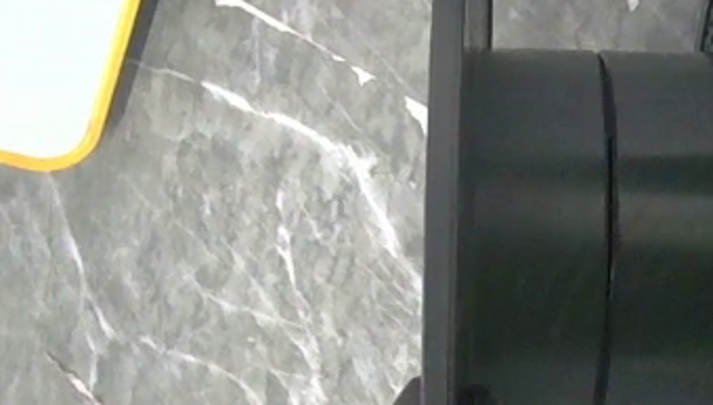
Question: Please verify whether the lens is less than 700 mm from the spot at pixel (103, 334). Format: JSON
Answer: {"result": true}

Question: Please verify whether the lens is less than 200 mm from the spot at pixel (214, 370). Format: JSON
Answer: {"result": false}

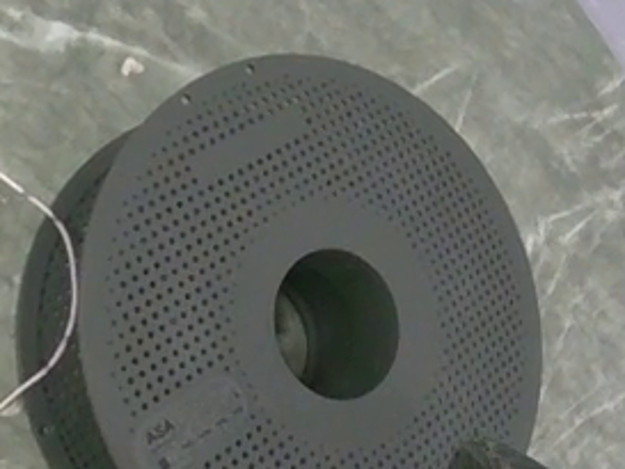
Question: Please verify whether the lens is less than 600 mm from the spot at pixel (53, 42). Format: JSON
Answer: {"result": true}

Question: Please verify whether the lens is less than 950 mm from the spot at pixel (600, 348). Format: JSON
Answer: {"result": true}

